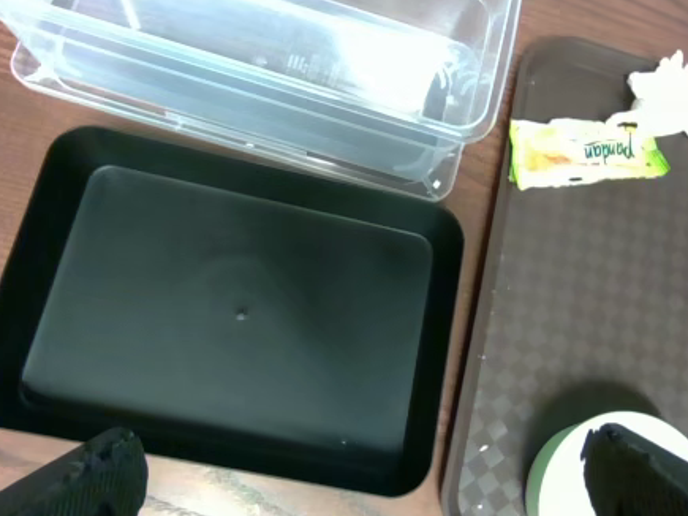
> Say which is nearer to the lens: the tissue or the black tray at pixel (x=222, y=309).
The black tray
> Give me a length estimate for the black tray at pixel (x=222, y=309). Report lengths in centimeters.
27.7 cm
